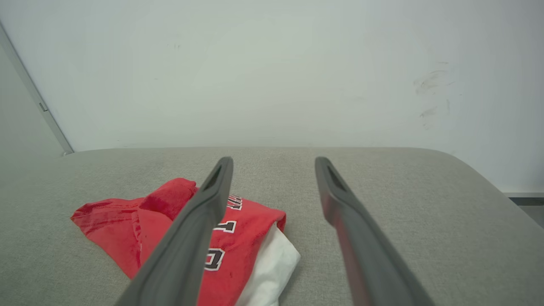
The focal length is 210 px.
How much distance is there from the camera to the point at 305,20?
1.817 ft

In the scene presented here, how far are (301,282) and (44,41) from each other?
108.4 cm

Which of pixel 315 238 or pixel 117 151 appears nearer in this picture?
pixel 315 238

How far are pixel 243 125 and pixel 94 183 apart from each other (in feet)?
1.420

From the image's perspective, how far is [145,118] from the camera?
765mm

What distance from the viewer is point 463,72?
1.815 ft

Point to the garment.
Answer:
(170,221)

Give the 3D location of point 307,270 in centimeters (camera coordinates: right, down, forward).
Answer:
(4.4, 14.3, 24.3)

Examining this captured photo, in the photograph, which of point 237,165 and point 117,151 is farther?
point 117,151

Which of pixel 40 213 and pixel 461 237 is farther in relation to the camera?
pixel 40 213

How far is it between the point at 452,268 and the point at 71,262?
49.2 cm

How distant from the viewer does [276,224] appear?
0.238m

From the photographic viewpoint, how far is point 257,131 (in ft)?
2.373

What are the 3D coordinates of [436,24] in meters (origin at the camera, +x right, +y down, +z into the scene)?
(0.429, -0.324, 0.515)

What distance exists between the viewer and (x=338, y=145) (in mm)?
707

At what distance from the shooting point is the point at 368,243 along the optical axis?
64 mm

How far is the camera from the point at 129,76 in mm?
695

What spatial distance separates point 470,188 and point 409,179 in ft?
0.328
